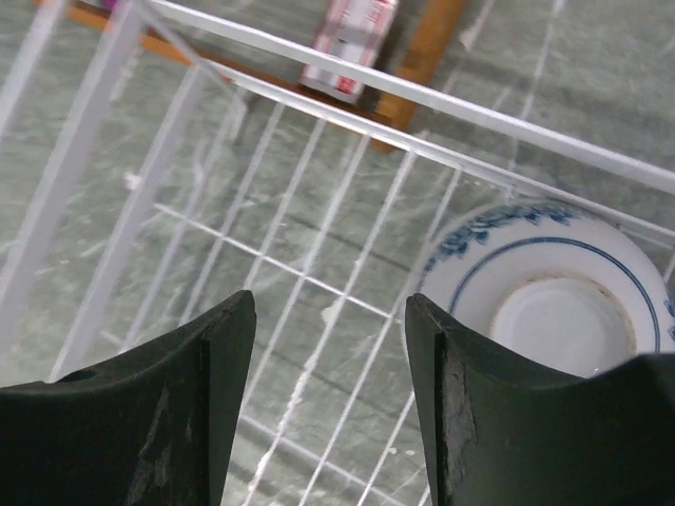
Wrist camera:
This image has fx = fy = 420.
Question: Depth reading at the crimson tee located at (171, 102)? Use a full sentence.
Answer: This image doesn't seem to have a crimson tee in it.

Question: Give the pixel coordinates of a blue-and-white bowl.
Answer: (548, 306)

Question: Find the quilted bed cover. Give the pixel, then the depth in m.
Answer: I can't see the quilted bed cover here.

Question: what is distance of the point at (522, 261) to the camera
Tell me briefly.
Answer: Close to 0.156m.

